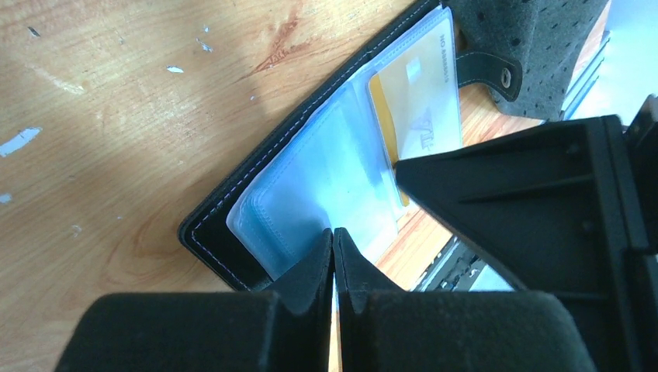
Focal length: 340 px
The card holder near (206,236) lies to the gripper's left.
